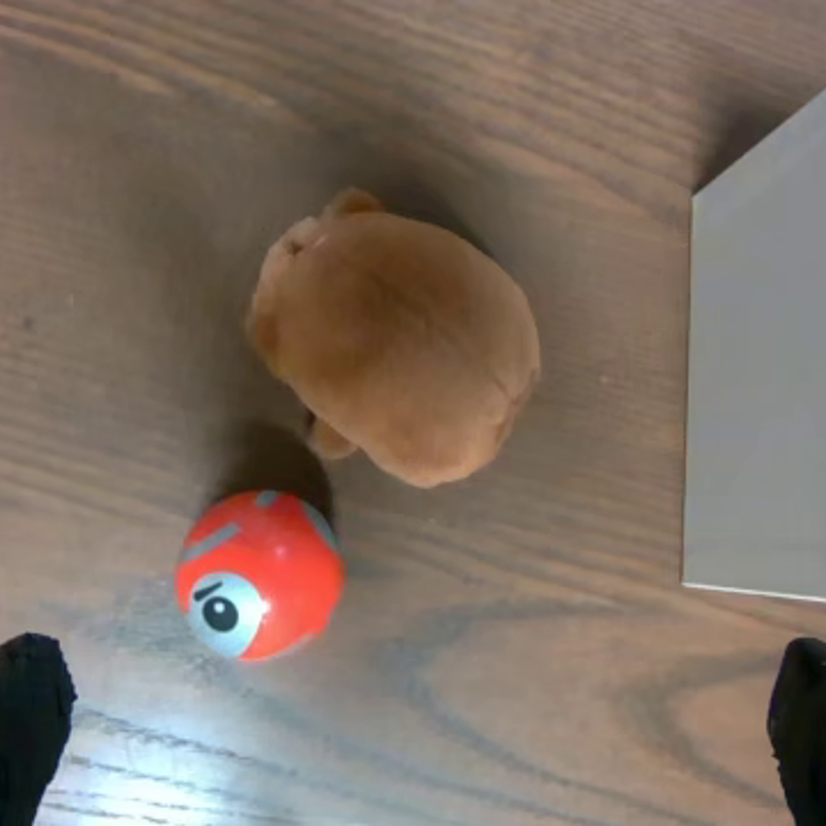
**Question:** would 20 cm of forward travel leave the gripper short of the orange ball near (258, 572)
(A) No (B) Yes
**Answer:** A

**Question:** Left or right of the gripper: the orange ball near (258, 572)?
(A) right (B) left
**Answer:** B

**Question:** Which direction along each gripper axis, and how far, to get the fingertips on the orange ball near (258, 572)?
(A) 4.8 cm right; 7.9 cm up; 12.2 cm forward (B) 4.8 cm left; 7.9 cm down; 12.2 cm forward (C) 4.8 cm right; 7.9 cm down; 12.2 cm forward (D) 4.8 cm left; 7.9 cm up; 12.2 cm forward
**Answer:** B

